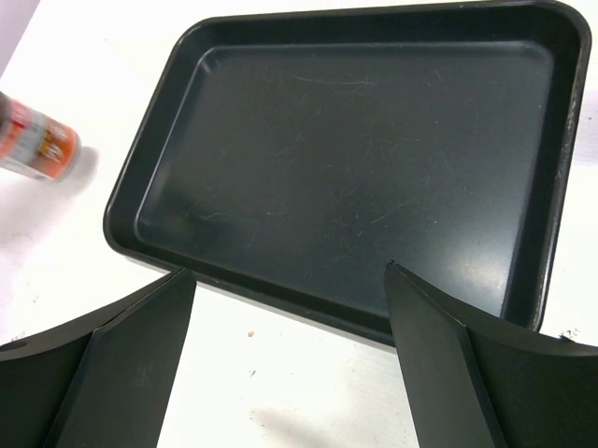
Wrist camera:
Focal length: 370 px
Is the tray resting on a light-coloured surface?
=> Yes, it is.
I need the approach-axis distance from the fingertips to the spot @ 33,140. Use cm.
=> 19.3 cm
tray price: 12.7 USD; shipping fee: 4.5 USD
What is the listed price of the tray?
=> The tray is listed at 12.7 USD.
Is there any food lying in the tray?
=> No, it's empty.
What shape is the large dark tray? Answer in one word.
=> Rectangular
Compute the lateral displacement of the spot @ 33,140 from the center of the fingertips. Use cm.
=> left by 23.6 cm
